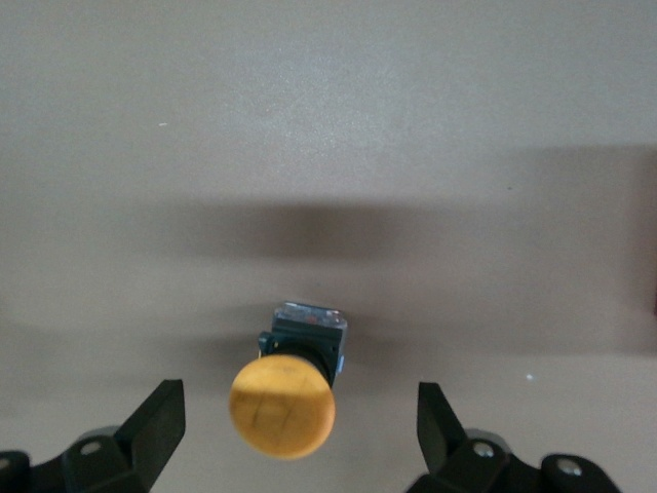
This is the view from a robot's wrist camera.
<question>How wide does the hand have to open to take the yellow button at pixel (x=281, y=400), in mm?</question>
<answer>36 mm</answer>
